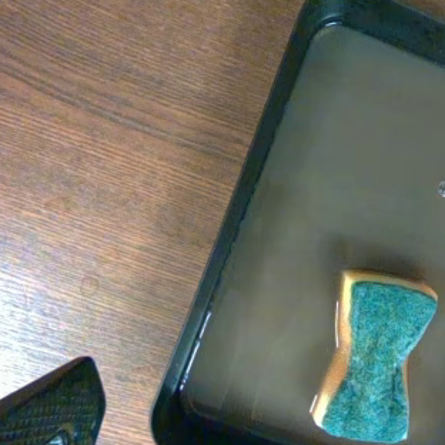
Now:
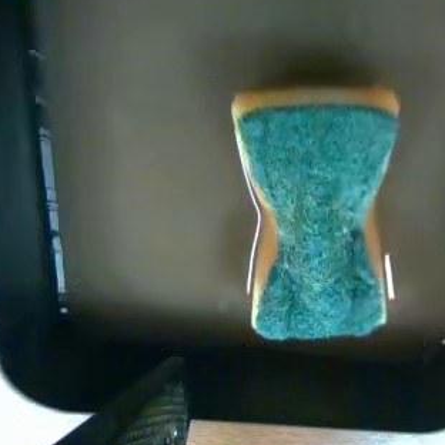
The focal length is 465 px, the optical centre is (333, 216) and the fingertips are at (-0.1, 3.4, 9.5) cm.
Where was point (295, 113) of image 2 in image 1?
[385, 287]
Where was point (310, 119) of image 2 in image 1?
[392, 292]
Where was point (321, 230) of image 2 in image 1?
[384, 359]
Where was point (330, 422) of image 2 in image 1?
out of view
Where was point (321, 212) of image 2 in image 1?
[387, 348]
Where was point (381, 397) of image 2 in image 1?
out of view
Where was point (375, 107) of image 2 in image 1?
[426, 293]
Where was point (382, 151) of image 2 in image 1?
[426, 319]
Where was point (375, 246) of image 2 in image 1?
[405, 383]
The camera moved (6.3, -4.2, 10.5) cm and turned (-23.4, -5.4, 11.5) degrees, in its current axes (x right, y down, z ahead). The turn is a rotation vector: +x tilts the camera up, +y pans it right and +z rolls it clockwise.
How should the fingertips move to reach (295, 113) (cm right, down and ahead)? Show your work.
Same point in image 1: (385, 287)
Lens distortion: small
Corrected for the turn = (385, 287) rotated by (23.4, 5.4, -11.5) degrees = (426, 77)
Shift in x = 426 - 295 = 131 px
Pixels from centre = 426 - 333 = 93 px
Depth = (focal length * move right - pixels from centre * move ahead) / shift = (465 * 6.3 - 93 * 10.5) / 131 = (2929.5 - 976.5) / 131 = 1953 / 131 = 14.9 cm
Right of the camera = (x - centre x) * depth / focal length = (295 - 333) * 14.9 / 465 = -1.2 cm
Down from the camera = (y - centre y) * depth / focal length = (113 - 216) * 14.9 / 465 = -3.3 cm
From the fingertips = (right, down, depth) - fingertips = (-1.2, -3.3, 14.9) - (-0.1, 3.4, 9.5) = (-1.1, -6.7, 5.4) cm
Between the fingers? no
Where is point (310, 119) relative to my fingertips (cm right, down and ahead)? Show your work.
Same point in image 1: (392, 292)
Lens distortion: small
Corrected for the turn = (392, 292) rotated by (23.4, 5.4, -11.5) degrees = (434, 81)
Shift in x = 434 - 310 = 124 px
Pixels from centre = 434 - 333 = 101 px
Depth = (focal length * move right - pixels from centre * move ahead) / shift = (465 * 6.3 - 101 * 10.5) / 124 = (2929.5 - 1060.5) / 124 = 1869 / 124 = 15.1 cm
Right of the camera = (x - centre x) * depth / focal length = (310 - 333) * 15.1 / 465 = -0.7 cm
Down from the camera = (y - centre y) * depth / focal length = (119 - 216) * 15.1 / 465 = -3.1 cm
From the fingertips = (right, down, depth) - fingertips = (-0.7, -3.1, 15.1) - (-0.1, 3.4, 9.5) = (-0.6, -6.5, 5.6) cm
Between the fingers? no
